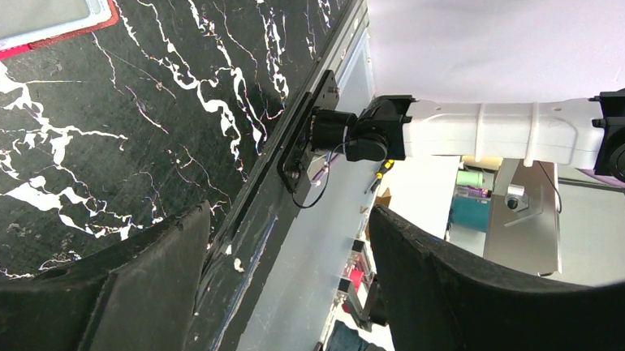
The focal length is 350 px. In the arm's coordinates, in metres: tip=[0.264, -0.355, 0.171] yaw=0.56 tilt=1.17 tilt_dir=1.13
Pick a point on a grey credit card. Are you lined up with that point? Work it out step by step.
Grey credit card: pixel (16, 0)
Where the gripper would land if lowered straight down: (64, 153)
Offset right in the image ≈ -0.014 m
Offset up in the image ≈ 0.085 m
Image right, in the arm's axes = (cos(yaw), sin(yaw)) = (cos(0.56), sin(0.56)) = (0.847, 0.531)
Image up, in the arm's axes = (-sin(yaw), cos(yaw)) = (-0.531, 0.847)
Move = offset right × image right + offset up × image up = -0.014 × (0.847, 0.531) + 0.085 × (-0.531, 0.847) = (-0.057, 0.065) m
New position = tip + move = (0.264, -0.355) + (-0.057, 0.065) = (0.207, -0.290) m
Distance to move = √((-0.057)² + 0.065²) = 0.086 m
Lined up (within 0.02 m)? 0.086 ≥ 0.02, so no
